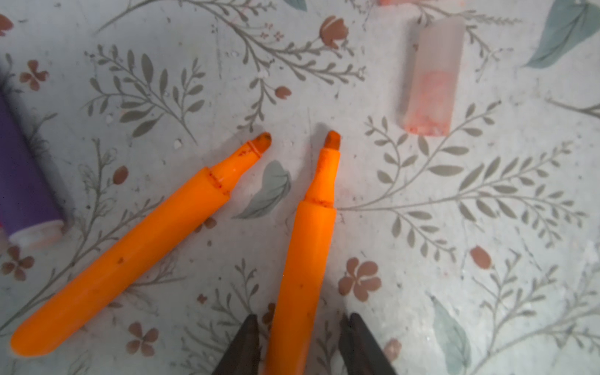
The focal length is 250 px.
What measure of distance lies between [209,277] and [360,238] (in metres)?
0.064

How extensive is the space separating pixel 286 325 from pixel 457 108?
0.101 metres

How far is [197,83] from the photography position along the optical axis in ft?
0.339

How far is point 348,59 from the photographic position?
0.328 feet

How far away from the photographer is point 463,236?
0.098m

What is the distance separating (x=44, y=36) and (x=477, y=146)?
185 millimetres

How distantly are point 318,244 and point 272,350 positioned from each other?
0.039 meters

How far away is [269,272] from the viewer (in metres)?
0.101

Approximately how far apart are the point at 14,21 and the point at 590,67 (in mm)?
237

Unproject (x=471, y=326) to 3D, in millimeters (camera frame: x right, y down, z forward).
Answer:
(67, 51, 97)

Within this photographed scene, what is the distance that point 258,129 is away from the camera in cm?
10.2

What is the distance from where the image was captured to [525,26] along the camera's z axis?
0.316ft

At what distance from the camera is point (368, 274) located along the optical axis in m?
0.100

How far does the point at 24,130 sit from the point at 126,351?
98 millimetres

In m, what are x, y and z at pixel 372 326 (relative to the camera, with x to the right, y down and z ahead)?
(0.029, 0.052, 0.099)

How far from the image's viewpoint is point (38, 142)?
0.351 ft

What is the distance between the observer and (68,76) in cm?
10.6

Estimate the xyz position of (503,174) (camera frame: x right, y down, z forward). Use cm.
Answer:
(8.0, -0.5, 9.7)
